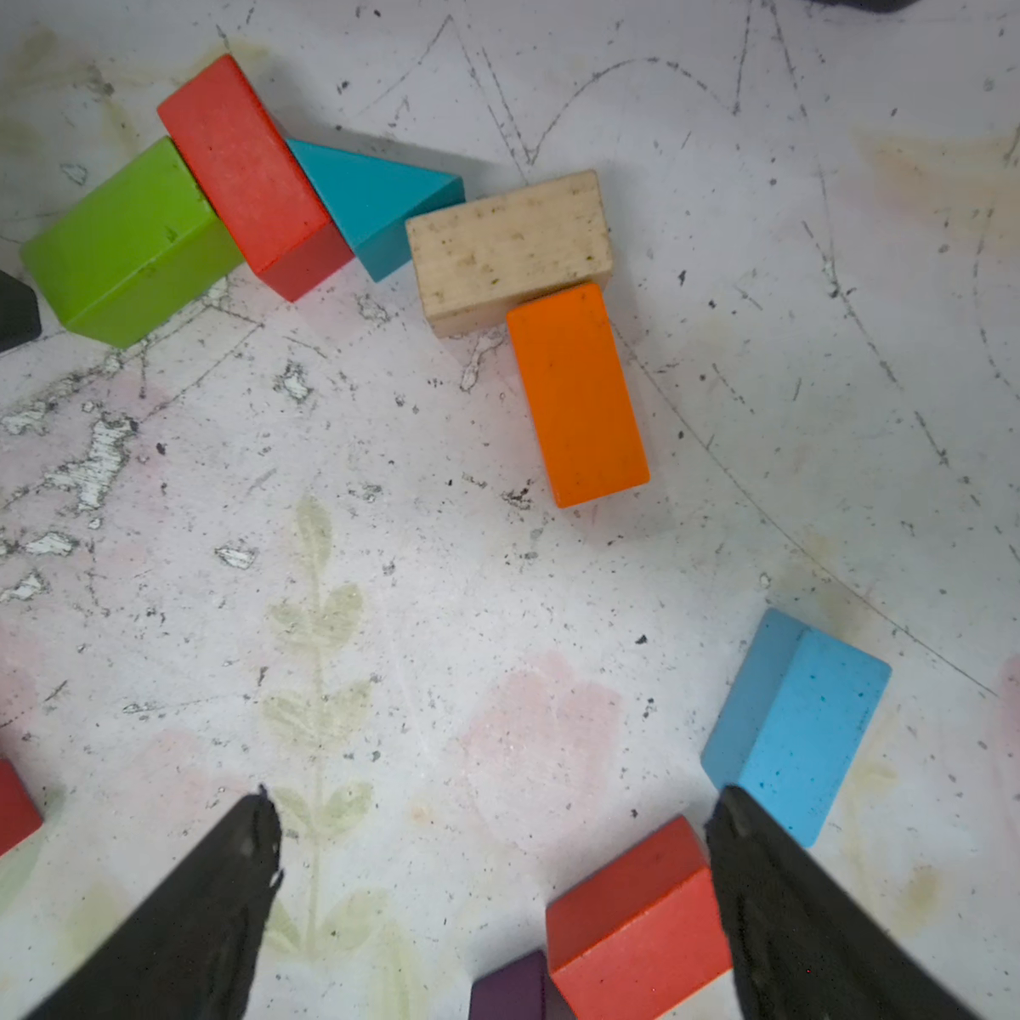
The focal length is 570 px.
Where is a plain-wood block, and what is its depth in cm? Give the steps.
Position in the image: (518, 246)
Edge pixels: (418, 281), (607, 230)
Apparent size = √((607 − 418)² + (281 − 230)²) = 196 px
Actual size ≈ 5.9 cm
Distance = focal length × actual size ÷ apparent size = 570 × 5.9 ÷ 196 = 17.2 cm
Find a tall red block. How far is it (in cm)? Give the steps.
Position in the image: (223, 133)
Edge pixels: (213, 206), (294, 156)
Apparent size = √((294 − 213)² + (206 − 156)²) = 95 px
Actual size ≈ 2.9 cm
Distance = focal length × actual size ÷ apparent size = 570 × 2.9 ÷ 95 = 17.4 cm
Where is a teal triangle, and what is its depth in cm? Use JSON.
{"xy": [371, 193], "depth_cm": 17.6}
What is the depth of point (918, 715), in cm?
20.0
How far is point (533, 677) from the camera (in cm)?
20.7
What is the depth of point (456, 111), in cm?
20.4
